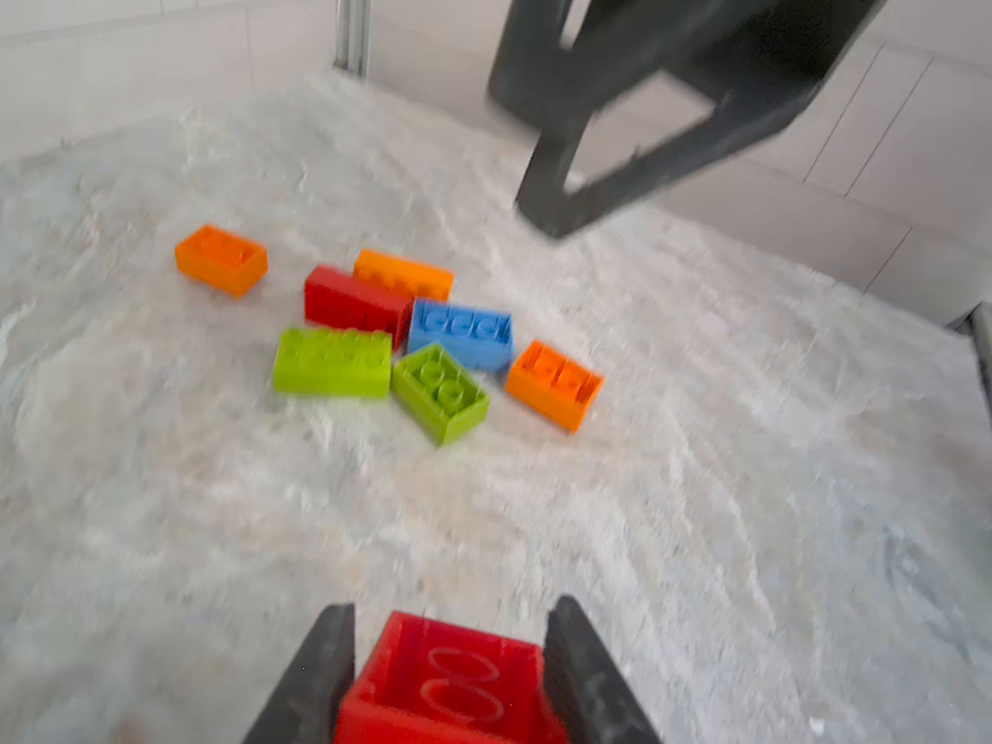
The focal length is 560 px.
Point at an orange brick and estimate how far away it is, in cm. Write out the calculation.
Pixel: (216, 256)
Endpoints: (182, 242), (261, 277)
Size in pixels = sqrt((261 - 182)^2 + (277 - 242)^2) = 86 px
Actual size: about 5.3 cm
Distance = focal length * actual size / size in pixels = 560 * 5.3 / 86 = 34.5 cm
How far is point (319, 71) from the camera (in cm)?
64.6
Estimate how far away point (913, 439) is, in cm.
35.1
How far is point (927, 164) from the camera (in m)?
0.476
